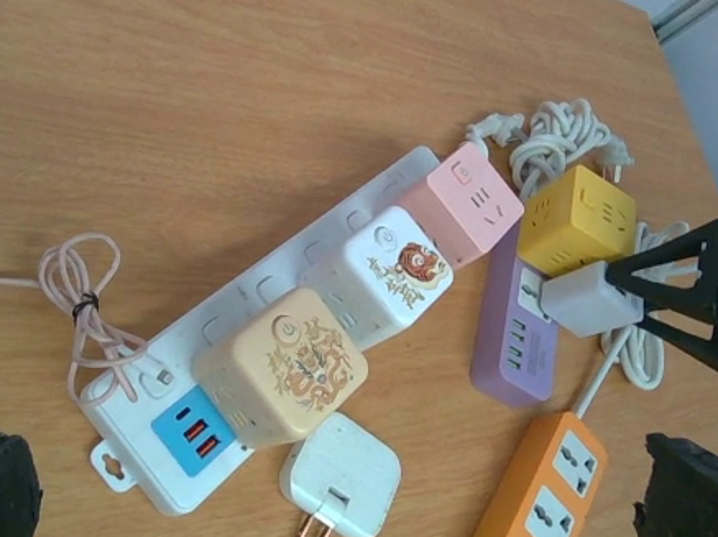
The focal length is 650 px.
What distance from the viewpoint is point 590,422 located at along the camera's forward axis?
20.23 inches

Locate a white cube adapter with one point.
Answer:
(393,270)

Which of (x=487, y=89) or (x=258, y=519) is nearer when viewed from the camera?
(x=258, y=519)

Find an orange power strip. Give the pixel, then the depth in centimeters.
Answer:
(528, 513), 41.0 centimeters

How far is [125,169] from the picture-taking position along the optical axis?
1.239 feet

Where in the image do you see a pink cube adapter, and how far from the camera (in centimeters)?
[472, 197], 39.8 centimeters

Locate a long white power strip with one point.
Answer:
(275, 286)

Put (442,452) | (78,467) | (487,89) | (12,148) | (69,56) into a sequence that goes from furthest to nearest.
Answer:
(487,89)
(442,452)
(69,56)
(12,148)
(78,467)

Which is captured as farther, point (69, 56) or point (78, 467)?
point (69, 56)

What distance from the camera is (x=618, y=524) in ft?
1.612

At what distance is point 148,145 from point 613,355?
0.392 meters

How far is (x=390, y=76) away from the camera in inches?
20.99

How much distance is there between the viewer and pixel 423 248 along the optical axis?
0.361 meters

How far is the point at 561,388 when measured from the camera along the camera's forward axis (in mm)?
510

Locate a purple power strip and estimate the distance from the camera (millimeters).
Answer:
(508,340), 455 millimeters

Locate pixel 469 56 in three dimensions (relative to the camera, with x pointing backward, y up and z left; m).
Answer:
(-0.601, 0.199, -0.103)

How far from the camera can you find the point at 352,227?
41.5cm

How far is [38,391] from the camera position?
1.024ft

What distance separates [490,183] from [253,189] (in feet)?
0.504

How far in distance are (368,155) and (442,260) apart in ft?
0.501

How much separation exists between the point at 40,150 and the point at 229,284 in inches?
5.22

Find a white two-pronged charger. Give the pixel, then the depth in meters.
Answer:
(340, 480), 0.366 meters

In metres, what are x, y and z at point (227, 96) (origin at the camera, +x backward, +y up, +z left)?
(-0.437, 0.119, 0.091)
